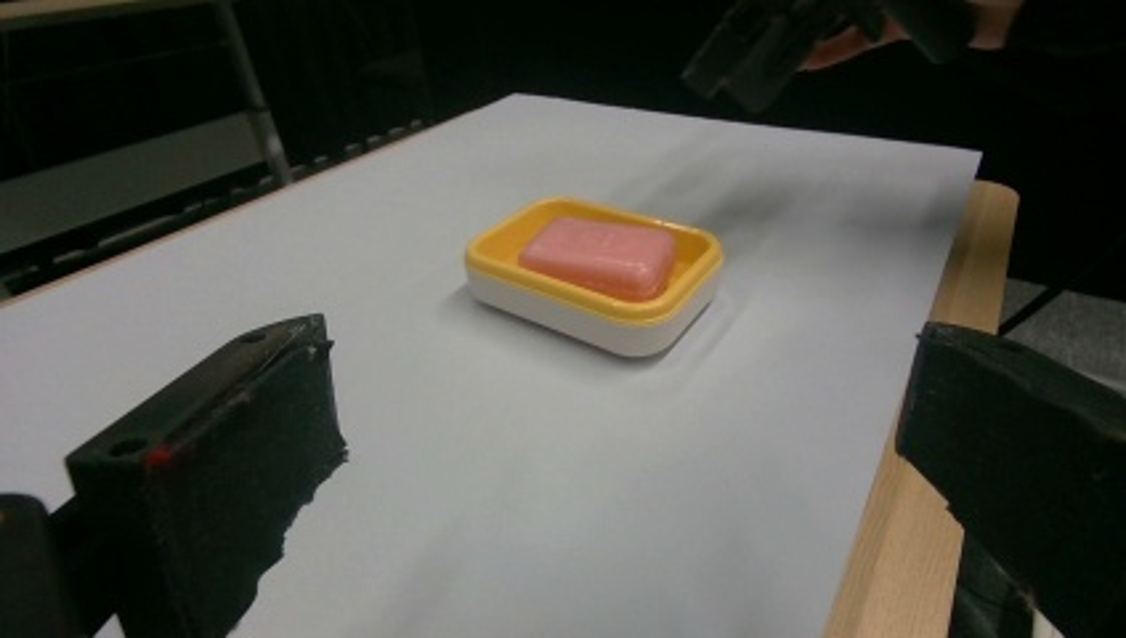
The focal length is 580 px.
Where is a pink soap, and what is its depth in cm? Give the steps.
Position in the image: (606, 256)
Edge pixels: (525, 247), (670, 268)
Apparent size = sqrt((670 - 525)^2 + (268 - 247)^2) = 147 px
Actual size: about 7.8 cm
Depth = focal length * actual size / apparent size = 580 * 7.8 / 147 = 30.8 cm
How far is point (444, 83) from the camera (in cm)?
132.6
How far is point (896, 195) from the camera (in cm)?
42.8
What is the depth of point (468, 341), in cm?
31.3
